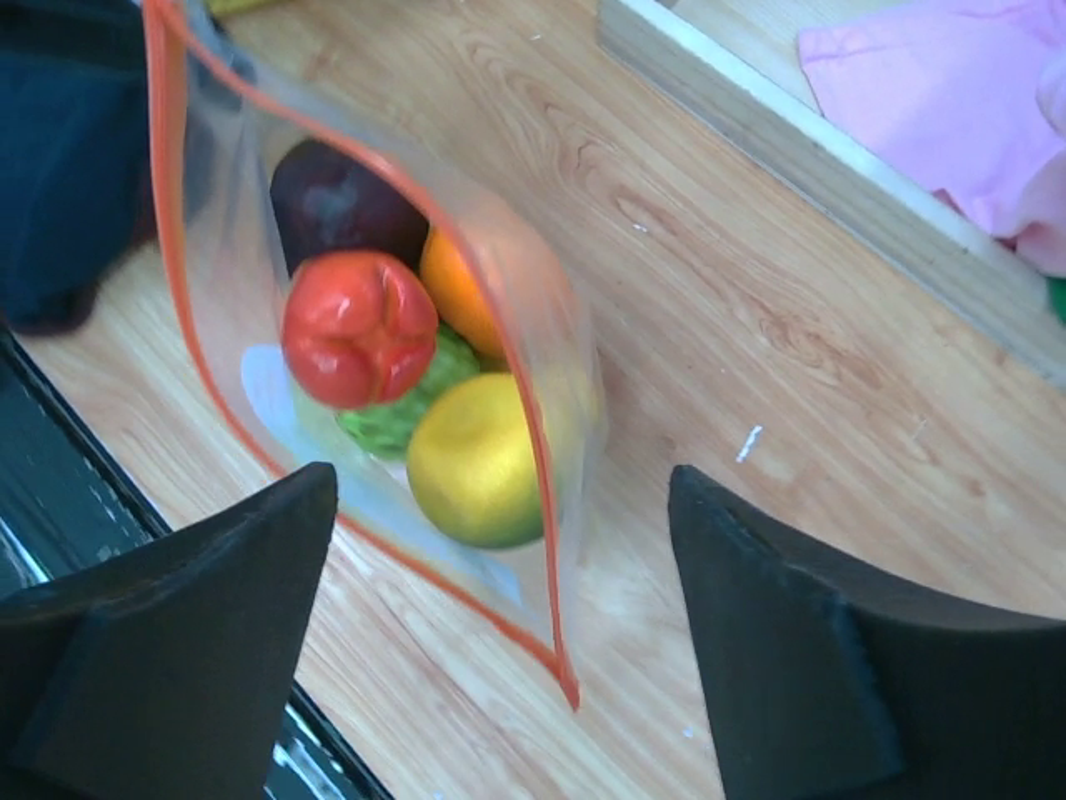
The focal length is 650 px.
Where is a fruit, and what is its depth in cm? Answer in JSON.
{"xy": [360, 320], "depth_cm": 23.4}
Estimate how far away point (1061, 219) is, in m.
0.290
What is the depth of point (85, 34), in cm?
39.3
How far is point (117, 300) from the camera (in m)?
0.443
